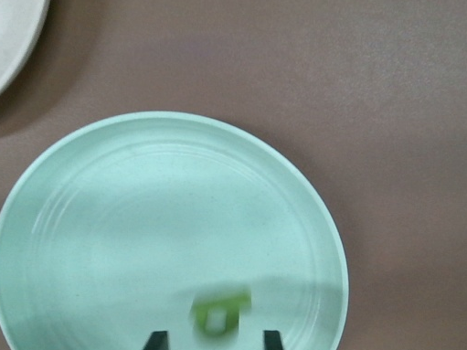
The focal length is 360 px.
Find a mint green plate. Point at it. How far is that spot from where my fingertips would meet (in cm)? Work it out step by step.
Where the fingertips would meet: at (215, 347), depth ≈ 16.4 cm
Mint green plate: at (152, 215), depth ≈ 20.7 cm
Forward = object depth - fingertip depth = 20.7 - 16.4 = 4.3 cm
Right of the fingertips ≈ -4.0 cm
Down from the fingertips ≈ -6.2 cm
Distance = √(forward² + right² + down²) = √(4.3² + (-4.0)² + (-6.2)²) = 8.5 cm
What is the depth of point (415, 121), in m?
0.195
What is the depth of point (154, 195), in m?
0.204
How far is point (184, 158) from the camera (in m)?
0.198
